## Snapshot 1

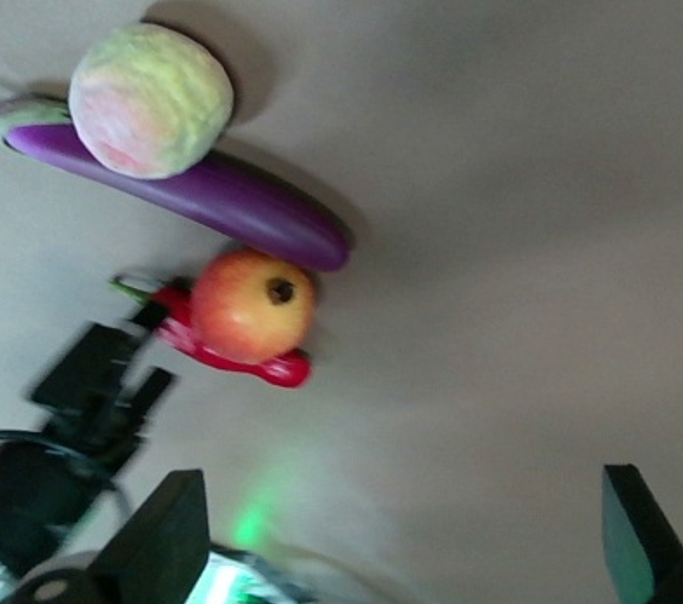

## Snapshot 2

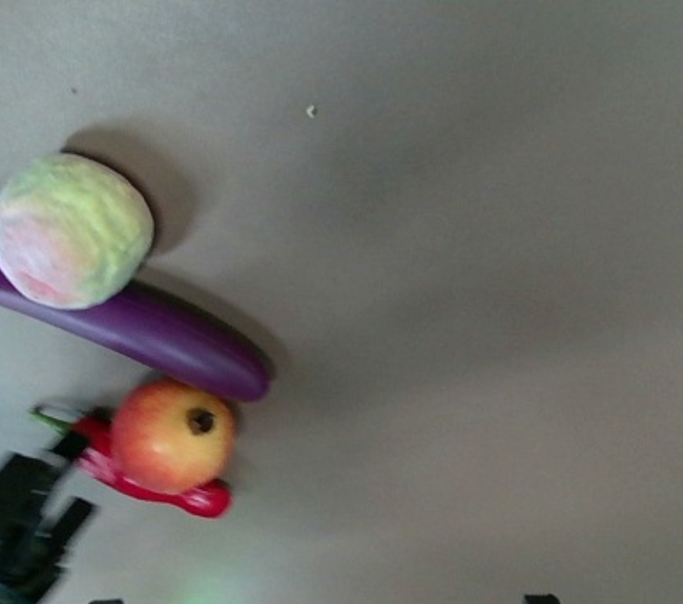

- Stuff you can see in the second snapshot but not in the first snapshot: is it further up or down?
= up
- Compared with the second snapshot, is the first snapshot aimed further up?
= no
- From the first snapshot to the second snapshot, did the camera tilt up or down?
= up
